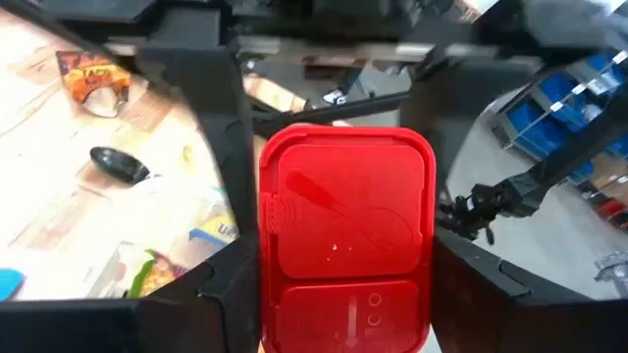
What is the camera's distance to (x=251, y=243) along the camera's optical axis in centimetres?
8.5

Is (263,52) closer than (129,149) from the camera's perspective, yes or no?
Yes

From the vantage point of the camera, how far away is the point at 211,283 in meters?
0.063

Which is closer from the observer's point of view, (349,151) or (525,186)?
(349,151)

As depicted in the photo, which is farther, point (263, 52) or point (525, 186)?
point (525, 186)

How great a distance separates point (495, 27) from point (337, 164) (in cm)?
8.6

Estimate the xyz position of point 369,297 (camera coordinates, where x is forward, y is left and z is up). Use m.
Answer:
(0.088, -0.015, -0.033)

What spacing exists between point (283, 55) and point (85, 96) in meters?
0.396

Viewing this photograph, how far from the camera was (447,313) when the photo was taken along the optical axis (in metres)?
0.080

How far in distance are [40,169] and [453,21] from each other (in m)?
0.402

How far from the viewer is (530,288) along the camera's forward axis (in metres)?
0.062

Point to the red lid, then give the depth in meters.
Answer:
[343,205], 0.086 meters

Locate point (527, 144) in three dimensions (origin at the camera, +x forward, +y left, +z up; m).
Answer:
(4.415, -2.966, 0.490)

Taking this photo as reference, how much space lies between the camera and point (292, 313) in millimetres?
85

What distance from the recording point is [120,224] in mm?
335

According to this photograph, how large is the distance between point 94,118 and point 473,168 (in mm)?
3387

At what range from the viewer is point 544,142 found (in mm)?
4360

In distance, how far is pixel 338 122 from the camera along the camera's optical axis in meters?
0.526
